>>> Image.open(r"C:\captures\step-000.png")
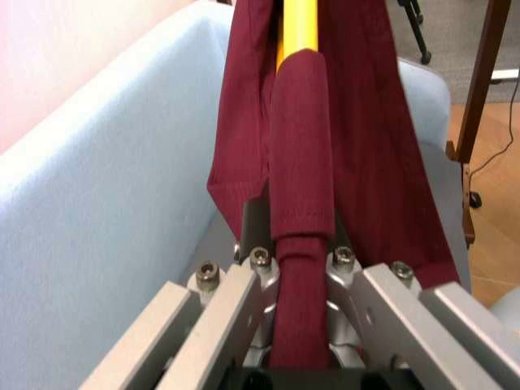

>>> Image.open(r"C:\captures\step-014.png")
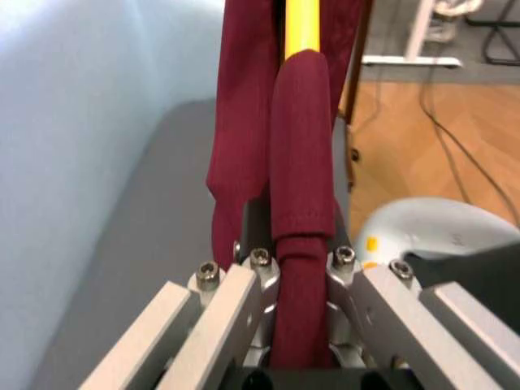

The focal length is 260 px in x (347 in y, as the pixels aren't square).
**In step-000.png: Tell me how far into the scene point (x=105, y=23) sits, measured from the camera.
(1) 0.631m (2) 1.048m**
1

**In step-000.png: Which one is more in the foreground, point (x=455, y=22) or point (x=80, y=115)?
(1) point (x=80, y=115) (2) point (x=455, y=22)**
1

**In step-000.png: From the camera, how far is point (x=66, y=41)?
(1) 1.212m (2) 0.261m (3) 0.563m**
3

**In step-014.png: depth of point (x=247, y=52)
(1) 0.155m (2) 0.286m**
1

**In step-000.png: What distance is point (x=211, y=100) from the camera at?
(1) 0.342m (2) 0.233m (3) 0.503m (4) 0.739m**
4

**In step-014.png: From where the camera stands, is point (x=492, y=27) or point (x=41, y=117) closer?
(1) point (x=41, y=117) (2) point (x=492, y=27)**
1

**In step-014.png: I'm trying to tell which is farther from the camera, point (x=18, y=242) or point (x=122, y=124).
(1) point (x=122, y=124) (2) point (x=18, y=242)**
1

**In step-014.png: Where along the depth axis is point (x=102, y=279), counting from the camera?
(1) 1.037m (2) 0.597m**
2

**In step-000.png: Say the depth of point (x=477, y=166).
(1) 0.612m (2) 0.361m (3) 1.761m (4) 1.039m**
4

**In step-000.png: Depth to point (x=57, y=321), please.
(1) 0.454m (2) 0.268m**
1

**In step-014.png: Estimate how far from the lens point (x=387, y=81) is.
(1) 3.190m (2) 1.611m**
2

